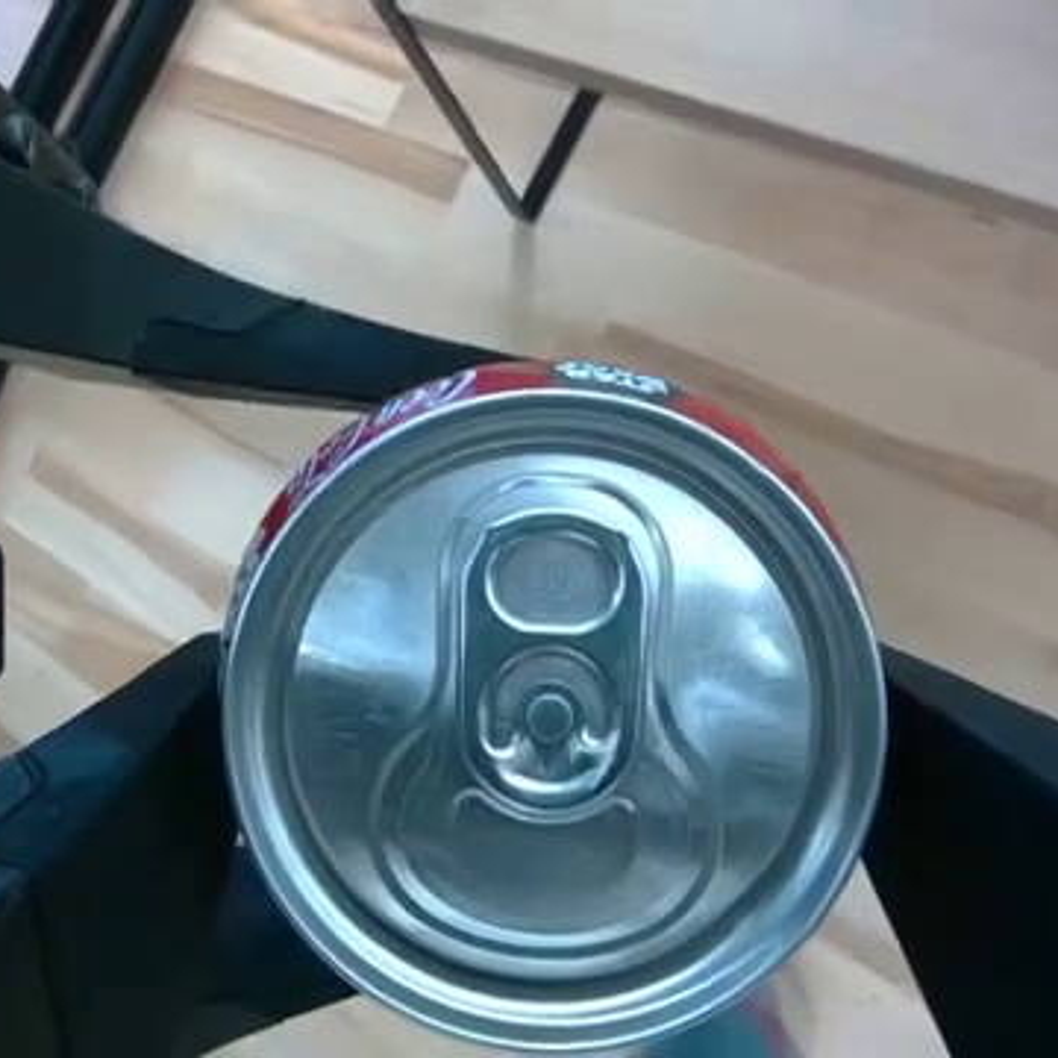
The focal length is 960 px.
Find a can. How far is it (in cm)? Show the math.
Pixel: (556, 700)
Opposite edges: (225, 720), (883, 694)
Apparent size = sqrt((883 - 225)^2 + (720 - 694)^2) = 659 px
True size ≈ 5.5 cm
Distance from the camera = focal length * true size / apparent size = 960 * 5.5 / 659 = 8.0 cm
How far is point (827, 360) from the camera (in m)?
0.37
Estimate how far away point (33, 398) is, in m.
0.52
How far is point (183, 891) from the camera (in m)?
0.08
